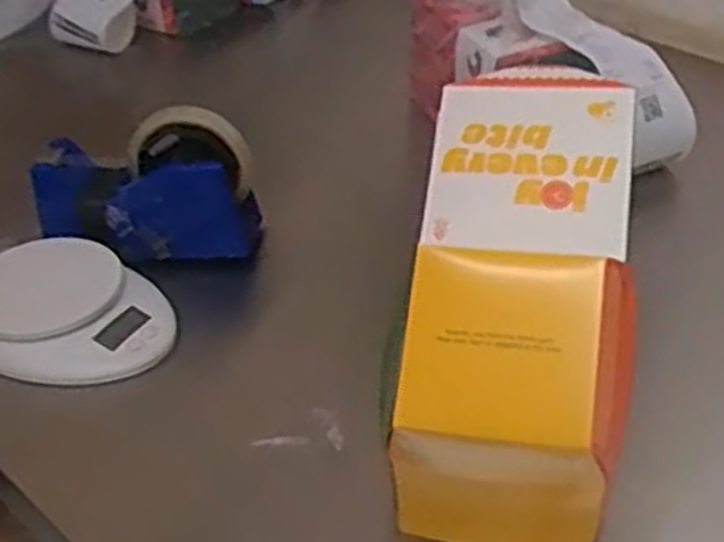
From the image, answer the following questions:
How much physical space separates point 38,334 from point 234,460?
1.530ft

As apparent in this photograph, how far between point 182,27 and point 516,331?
81.4cm

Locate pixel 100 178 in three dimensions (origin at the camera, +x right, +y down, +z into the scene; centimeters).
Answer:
(-20.0, -7.1, 71.6)

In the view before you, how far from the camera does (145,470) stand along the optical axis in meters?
1.052

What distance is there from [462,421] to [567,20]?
0.492 meters

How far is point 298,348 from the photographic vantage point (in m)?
1.049

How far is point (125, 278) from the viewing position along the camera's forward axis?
67.2cm

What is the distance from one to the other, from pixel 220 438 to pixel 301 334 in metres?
0.148

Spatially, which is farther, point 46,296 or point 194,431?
point 194,431

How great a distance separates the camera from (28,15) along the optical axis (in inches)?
46.44

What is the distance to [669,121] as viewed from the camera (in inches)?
29.90

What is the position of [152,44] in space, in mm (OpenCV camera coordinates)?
(-247, -267, 1103)

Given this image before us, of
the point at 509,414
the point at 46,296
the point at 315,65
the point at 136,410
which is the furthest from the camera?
the point at 315,65

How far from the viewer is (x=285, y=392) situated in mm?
1052

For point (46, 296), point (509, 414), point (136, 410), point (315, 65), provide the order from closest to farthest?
1. point (509, 414)
2. point (46, 296)
3. point (136, 410)
4. point (315, 65)

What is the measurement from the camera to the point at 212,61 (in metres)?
1.137

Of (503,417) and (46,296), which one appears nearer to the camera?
(503,417)

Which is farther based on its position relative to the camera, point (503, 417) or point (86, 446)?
point (86, 446)

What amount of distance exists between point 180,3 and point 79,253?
0.512 m

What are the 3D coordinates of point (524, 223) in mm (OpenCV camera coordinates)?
(86, -25, 488)

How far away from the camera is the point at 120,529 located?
1.062 metres

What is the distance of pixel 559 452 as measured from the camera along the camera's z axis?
0.408m
